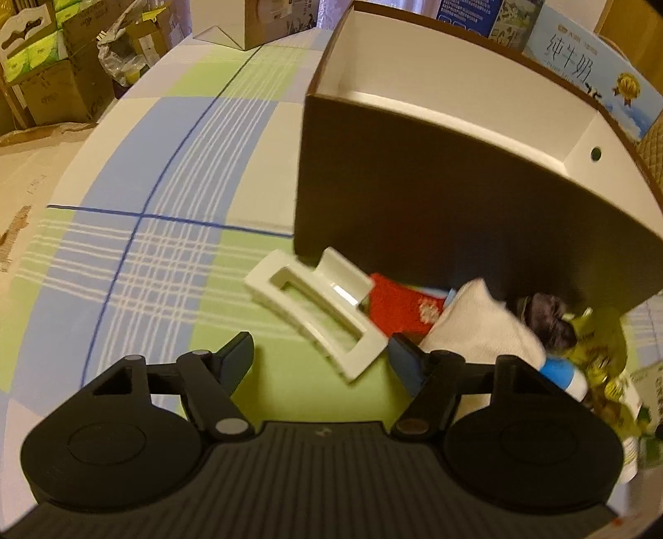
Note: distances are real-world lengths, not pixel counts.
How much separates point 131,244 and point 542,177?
260 mm

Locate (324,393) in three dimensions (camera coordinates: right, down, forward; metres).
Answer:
(0.000, 0.074, 0.168)

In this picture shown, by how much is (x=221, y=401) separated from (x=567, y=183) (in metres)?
0.16

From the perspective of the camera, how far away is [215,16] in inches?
13.04

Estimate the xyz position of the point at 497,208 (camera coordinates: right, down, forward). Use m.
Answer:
(0.084, -0.027, 0.133)

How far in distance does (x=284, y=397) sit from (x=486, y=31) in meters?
0.49

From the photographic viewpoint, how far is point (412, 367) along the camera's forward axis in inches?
4.42

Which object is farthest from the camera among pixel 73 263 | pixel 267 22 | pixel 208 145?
pixel 267 22

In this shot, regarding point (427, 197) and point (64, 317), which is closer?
point (427, 197)

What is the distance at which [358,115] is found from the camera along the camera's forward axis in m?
0.11

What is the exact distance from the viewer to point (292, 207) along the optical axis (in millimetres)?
232

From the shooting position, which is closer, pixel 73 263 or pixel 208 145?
pixel 73 263

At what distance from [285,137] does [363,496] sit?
28.2 cm

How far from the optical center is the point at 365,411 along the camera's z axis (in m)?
0.17

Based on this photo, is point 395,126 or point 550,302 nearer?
point 395,126

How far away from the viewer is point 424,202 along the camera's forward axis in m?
0.14

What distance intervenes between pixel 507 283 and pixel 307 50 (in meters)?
0.41

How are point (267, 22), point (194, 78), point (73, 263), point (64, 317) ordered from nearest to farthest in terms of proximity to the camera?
point (64, 317) → point (73, 263) → point (194, 78) → point (267, 22)

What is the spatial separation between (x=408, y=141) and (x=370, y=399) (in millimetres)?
140

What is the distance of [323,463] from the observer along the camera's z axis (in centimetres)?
5.0

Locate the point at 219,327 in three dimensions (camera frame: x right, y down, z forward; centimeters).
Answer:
(-6.4, 3.9, 18.0)

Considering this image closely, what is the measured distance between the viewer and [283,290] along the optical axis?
193 millimetres

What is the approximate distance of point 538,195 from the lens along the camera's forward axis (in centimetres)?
11.8
